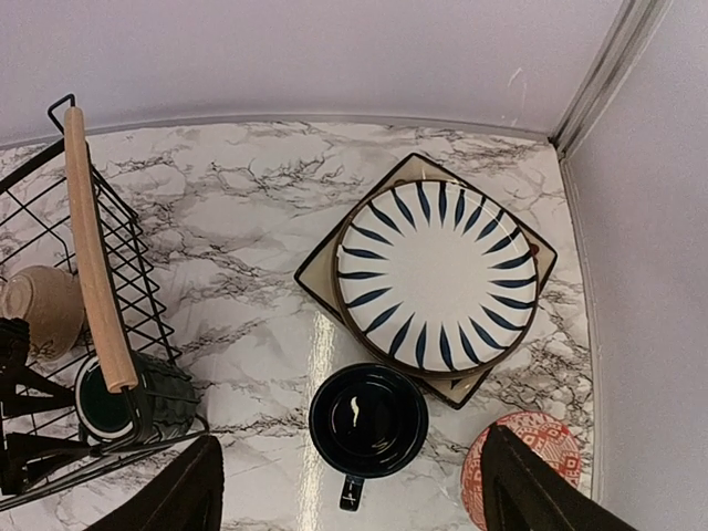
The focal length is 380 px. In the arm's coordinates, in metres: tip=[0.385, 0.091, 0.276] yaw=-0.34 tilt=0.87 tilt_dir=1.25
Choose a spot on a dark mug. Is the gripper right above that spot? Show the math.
Dark mug: at (367, 409)
Spot straight below the gripper: (351, 433)
Gap right in the image ≈ 0.015 m
Gap up in the image ≈ 0.023 m
Image right, in the arm's axes = (cos(yaw), sin(yaw)) = (cos(-0.34), sin(-0.34)) = (0.943, -0.333)
Image up, in the arm's axes = (-sin(yaw), cos(yaw)) = (0.333, 0.943)
Move = gap right × image right + gap up × image up = 0.015 × (0.943, -0.333) + 0.023 × (0.333, 0.943) = (0.022, 0.017) m
New position = tip + move = (0.385, 0.091) + (0.022, 0.017) = (0.407, 0.108) m
Length of the move = √(0.022² + 0.017²) = 0.028 m
Lined up (within 0.02 m)? 0.028 ≥ 0.02, so no
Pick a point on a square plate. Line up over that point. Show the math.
Square plate: at (313, 276)
Spot straight below the gripper: (351, 433)
Gap right in the image ≈ -0.036 m
Gap up in the image ≈ 0.154 m
Image right, in the arm's axes = (cos(yaw), sin(yaw)) = (cos(-0.34), sin(-0.34)) = (0.943, -0.333)
Image up, in the arm's axes = (-sin(yaw), cos(yaw)) = (0.333, 0.943)
Move = gap right × image right + gap up × image up = -0.036 × (0.943, -0.333) + 0.154 × (0.333, 0.943) = (0.017, 0.157) m
New position = tip + move = (0.385, 0.091) + (0.017, 0.157) = (0.402, 0.248) m
Length of the move = √(0.017² + 0.157²) = 0.158 m
Lined up before the move (within 0.02 m)? 0.158 ≥ 0.02, so no
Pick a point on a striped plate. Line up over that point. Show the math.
Striped plate: at (436, 268)
Spot straight below the gripper: (351, 433)
Gap right in the image ≈ 0.085 m
Gap up in the image ≈ 0.155 m
Image right, in the arm's axes = (cos(yaw), sin(yaw)) = (cos(-0.34), sin(-0.34)) = (0.943, -0.333)
Image up, in the arm's axes = (-sin(yaw), cos(yaw)) = (0.333, 0.943)
Move = gap right × image right + gap up × image up = 0.085 × (0.943, -0.333) + 0.155 × (0.333, 0.943) = (0.132, 0.118) m
New position = tip + move = (0.385, 0.091) + (0.132, 0.118) = (0.517, 0.209) m
Length of the move = √(0.132² + 0.118²) = 0.177 m
Lined up before the move (within 0.02 m)? 0.177 ≥ 0.02, so no
